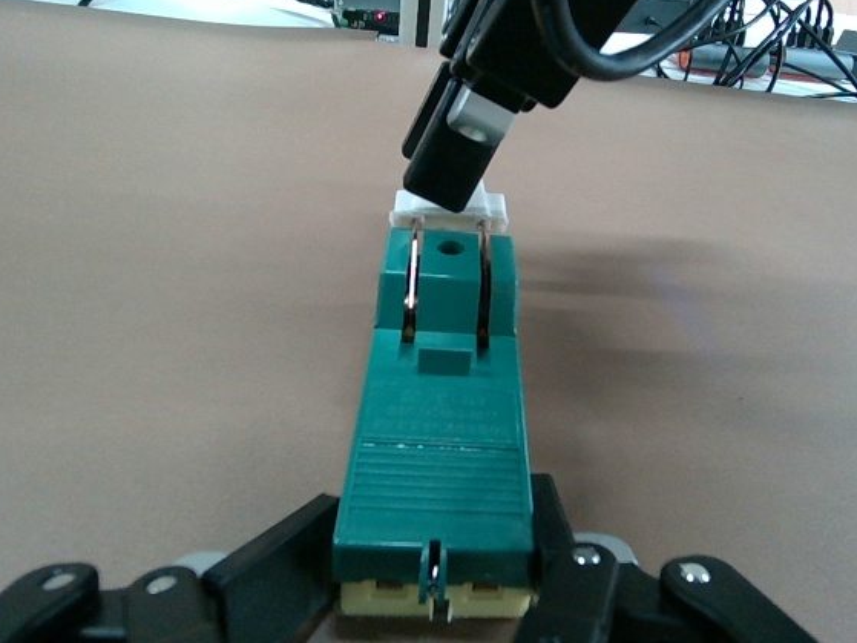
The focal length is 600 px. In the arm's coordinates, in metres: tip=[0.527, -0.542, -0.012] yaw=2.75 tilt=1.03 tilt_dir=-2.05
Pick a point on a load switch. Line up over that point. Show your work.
Load switch: at (436, 412)
Where the gripper would land: (433, 506)
Offset right in the picture: about -0.003 m
Offset up in the picture: about 0.004 m
Picture right, in the arm's axes = (cos(yaw), sin(yaw)) = (cos(2.75), sin(2.75)) = (-0.924, 0.382)
Picture up, in the arm's axes = (-sin(yaw), cos(yaw)) = (-0.382, -0.924)
Move = offset right * picture right + offset up * picture up = -0.003 * (-0.924, 0.382) + 0.004 * (-0.382, -0.924) = (0.001, -0.005) m
Target = tip + move = (0.527, -0.542) + (0.001, -0.005) = (0.528, -0.547) m
Distance to move = sqrt(0.001^2 + (-0.005)^2) = 0.005 m
Lined up before the move (within 0.02 m)? 0.005 < 0.02, so yes
